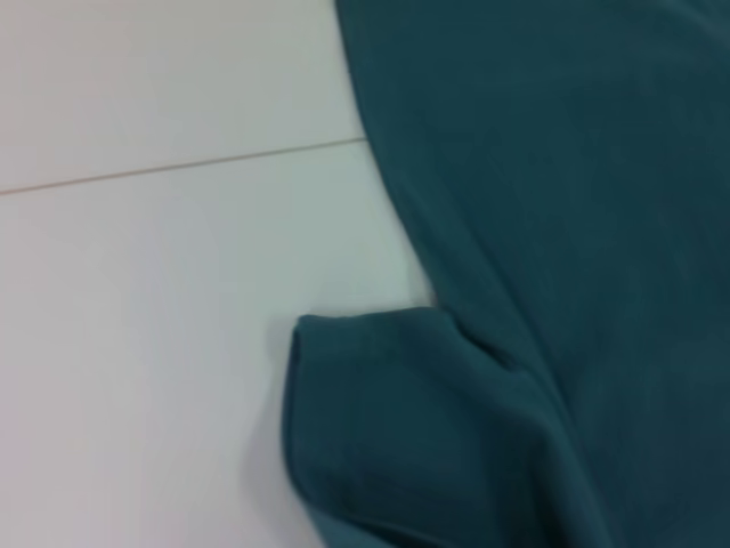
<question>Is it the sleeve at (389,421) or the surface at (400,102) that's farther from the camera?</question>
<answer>the surface at (400,102)</answer>
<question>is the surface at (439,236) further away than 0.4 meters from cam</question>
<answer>no</answer>
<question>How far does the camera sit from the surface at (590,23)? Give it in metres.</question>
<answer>~0.330 meters</answer>
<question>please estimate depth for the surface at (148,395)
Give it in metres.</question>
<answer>~0.250 meters</answer>
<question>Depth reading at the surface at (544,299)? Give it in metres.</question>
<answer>~0.259 meters</answer>
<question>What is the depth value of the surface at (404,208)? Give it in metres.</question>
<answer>~0.283 meters</answer>
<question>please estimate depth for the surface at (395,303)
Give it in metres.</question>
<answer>~0.265 meters</answer>
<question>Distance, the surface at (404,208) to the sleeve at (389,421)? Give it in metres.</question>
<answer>~0.090 meters</answer>
